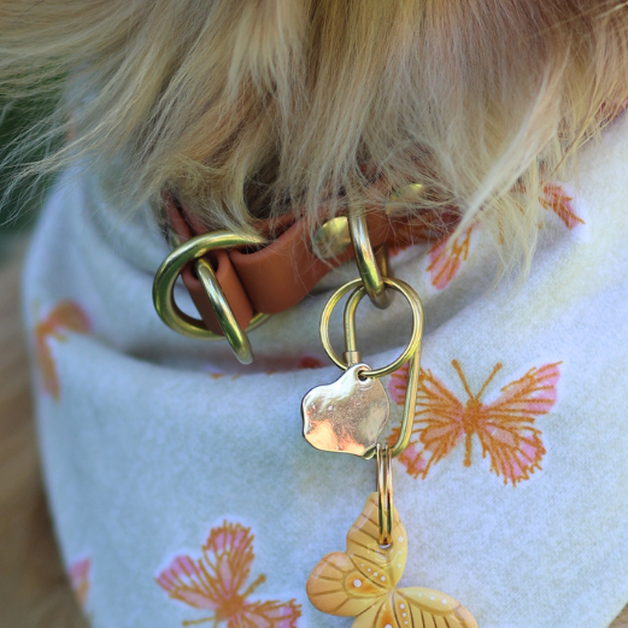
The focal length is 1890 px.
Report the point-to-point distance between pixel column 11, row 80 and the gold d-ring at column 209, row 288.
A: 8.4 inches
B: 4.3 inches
B
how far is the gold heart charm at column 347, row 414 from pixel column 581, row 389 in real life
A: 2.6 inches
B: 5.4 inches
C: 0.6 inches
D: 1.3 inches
A
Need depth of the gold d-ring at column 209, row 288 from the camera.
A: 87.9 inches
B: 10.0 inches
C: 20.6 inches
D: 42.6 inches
C
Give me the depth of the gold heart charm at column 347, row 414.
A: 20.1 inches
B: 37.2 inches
A
